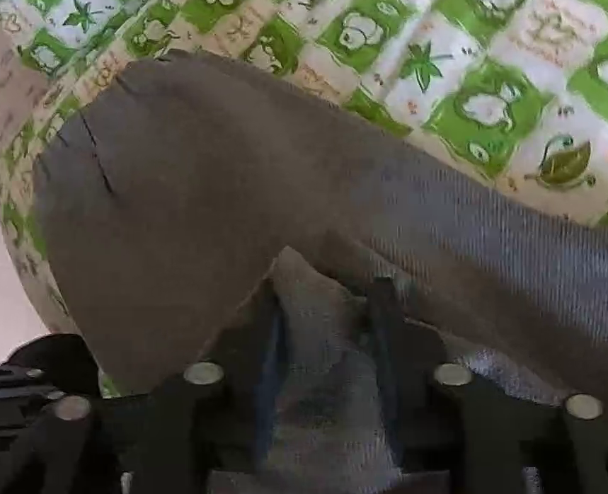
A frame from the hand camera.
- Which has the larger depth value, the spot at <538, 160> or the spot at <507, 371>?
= spot at <538, 160>
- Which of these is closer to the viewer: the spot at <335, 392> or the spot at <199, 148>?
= spot at <335, 392>
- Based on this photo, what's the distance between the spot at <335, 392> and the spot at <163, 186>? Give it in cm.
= 10.8
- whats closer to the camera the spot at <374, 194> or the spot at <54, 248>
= spot at <374, 194>
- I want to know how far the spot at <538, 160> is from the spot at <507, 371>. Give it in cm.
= 7.7
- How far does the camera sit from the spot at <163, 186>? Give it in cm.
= 17.7
